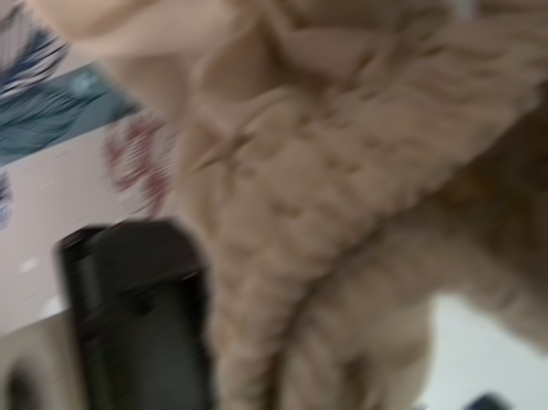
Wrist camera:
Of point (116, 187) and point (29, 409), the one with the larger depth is point (116, 187).
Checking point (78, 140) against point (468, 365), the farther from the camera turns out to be point (78, 140).
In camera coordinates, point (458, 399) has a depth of 24.7 cm.
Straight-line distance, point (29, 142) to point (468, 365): 66.7 cm.
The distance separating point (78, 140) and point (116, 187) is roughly 8.3 cm.
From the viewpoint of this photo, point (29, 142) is 73.5 cm away.
